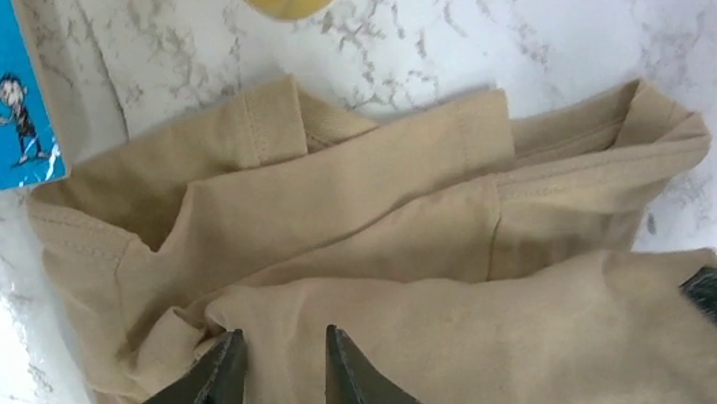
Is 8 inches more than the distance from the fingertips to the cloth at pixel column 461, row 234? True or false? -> True.
